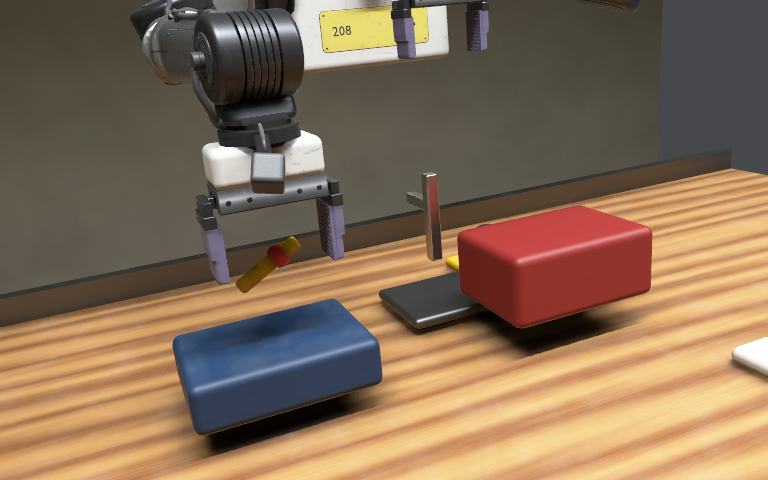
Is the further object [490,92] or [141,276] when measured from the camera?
[490,92]

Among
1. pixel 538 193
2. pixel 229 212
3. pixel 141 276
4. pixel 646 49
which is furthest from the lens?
pixel 646 49

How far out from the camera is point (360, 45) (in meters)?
1.230

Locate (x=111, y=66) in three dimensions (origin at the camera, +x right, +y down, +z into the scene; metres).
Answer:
(-1.451, -0.924, 3.625)

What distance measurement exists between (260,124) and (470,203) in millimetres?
716

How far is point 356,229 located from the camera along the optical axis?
1126mm

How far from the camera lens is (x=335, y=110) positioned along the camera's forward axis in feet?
13.670

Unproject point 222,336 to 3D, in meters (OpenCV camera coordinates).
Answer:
(-0.160, 0.096, 0.675)

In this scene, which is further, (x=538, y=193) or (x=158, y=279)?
(x=538, y=193)

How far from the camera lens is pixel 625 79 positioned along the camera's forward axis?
496.3cm

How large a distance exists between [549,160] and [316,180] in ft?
14.763

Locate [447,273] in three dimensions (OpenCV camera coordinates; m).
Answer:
(0.093, 0.049, 0.994)

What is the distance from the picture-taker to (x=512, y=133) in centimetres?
470.1

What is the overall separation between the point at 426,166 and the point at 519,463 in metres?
4.002

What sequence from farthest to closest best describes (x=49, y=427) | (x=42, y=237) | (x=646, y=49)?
(x=646, y=49) > (x=42, y=237) > (x=49, y=427)

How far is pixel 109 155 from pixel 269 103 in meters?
3.485

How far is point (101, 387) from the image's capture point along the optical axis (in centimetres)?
75.5

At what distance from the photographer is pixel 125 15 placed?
3.590 meters

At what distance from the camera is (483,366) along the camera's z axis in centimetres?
72.3

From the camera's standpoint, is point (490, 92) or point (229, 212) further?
point (490, 92)

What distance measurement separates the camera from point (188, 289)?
1.027 m

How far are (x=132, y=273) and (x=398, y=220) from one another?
1.412ft

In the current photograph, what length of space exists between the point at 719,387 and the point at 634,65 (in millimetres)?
4787
